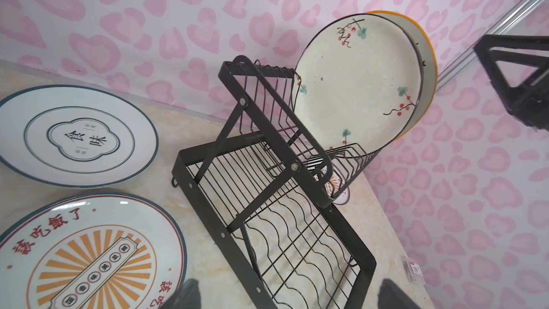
What's the planar correction from the current tool axis to the cream floral plate @ (358,86)? 4.7 inches right, 1.6 inches up.
Tell me the gap between the fingertips and the dish rack basket @ (253,180). 16.8 inches.
How far in front of the tool tip does the cream floral plate @ (358,86) sit along the tool axis, ignoring sideways offset? 12.1 inches.
